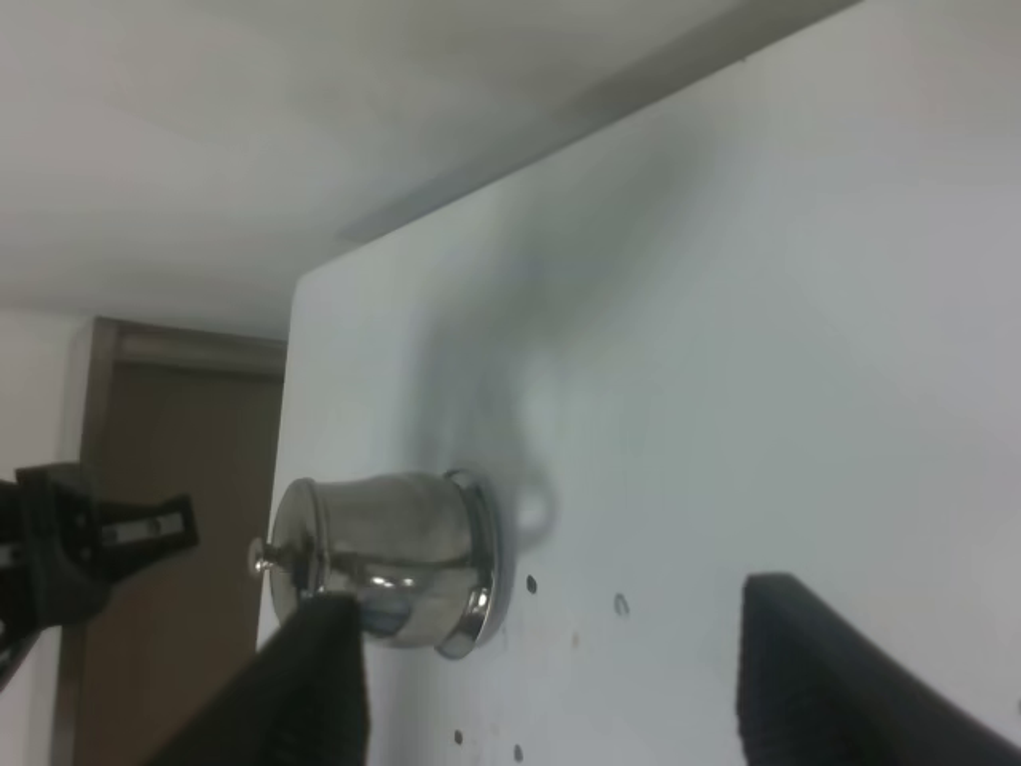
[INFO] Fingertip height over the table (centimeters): 17
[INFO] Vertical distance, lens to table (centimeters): 24
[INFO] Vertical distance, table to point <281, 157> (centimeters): 10
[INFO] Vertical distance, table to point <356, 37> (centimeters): 11
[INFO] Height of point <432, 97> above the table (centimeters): 6
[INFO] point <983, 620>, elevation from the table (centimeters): 0
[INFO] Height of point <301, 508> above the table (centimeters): 11
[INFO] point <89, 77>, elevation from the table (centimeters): 21
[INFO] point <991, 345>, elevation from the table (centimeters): 0
